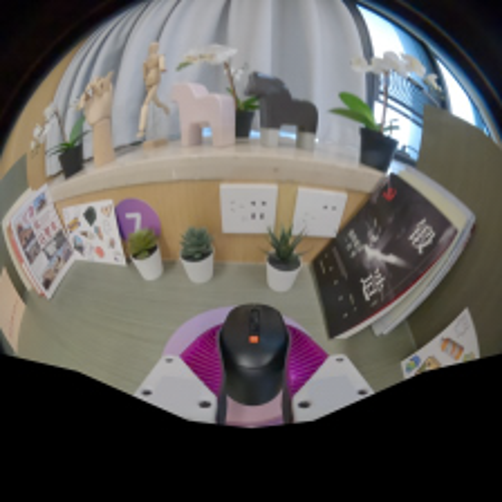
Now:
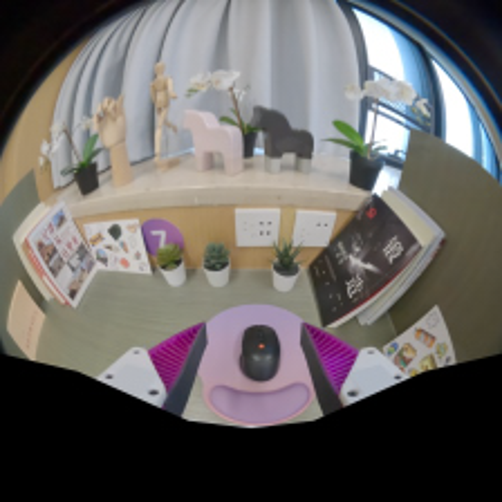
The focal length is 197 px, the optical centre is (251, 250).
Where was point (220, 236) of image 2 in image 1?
[203, 220]
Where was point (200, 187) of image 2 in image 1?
[179, 157]
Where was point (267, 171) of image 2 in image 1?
[263, 146]
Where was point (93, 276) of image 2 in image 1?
[69, 266]
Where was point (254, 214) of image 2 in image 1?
[244, 190]
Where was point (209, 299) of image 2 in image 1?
[187, 297]
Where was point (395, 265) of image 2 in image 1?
[426, 256]
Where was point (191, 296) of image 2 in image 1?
[166, 293]
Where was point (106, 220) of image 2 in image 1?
[82, 203]
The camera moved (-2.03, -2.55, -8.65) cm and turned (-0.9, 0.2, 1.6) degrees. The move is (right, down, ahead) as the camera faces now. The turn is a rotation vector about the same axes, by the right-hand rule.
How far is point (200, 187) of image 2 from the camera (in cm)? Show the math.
Match in image 1: (179, 157)
Lens distortion: too large to triangulate
Depth by eye ≈ 34.9 cm
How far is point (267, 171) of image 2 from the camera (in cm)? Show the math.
Match in image 1: (263, 146)
Lens distortion: too large to triangulate
Depth by eye ≈ 41.6 cm
